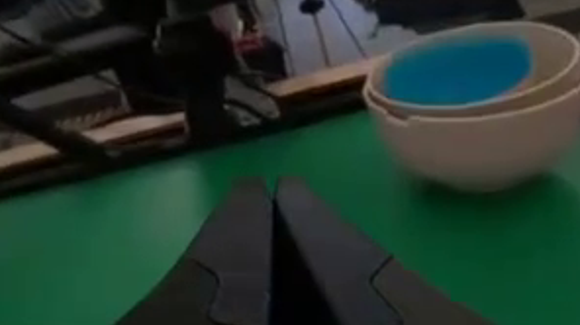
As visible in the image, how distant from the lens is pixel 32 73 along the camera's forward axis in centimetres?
106.6

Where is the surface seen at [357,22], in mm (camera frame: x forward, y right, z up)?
(2719, 279, 599)

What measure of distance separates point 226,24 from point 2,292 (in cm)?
36.3

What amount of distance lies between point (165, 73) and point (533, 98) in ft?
1.301

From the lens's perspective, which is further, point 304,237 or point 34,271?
point 34,271

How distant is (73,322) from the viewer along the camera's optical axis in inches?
20.07

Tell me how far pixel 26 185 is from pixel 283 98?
0.335 meters

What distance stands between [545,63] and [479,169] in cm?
11.1

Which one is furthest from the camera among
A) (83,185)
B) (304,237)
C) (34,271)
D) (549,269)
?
(83,185)

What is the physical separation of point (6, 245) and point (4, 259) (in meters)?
0.027

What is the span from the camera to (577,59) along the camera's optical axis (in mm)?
520

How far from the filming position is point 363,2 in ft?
8.323

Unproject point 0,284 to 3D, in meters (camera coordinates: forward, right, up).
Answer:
(0.574, -0.268, -0.114)

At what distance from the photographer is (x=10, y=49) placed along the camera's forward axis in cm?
109.2

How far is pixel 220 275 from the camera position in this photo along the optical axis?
71 millimetres

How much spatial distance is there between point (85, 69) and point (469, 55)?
0.706 metres

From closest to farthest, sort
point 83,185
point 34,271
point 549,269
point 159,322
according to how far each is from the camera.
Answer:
point 159,322 < point 549,269 < point 34,271 < point 83,185

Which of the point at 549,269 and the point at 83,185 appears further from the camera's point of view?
the point at 83,185

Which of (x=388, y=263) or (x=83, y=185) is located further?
(x=83, y=185)

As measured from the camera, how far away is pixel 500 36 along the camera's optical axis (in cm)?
58.8

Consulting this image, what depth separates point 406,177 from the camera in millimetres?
619

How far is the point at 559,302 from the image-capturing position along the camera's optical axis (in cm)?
44.6

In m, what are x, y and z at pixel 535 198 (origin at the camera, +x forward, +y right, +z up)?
(0.554, 0.197, -0.027)
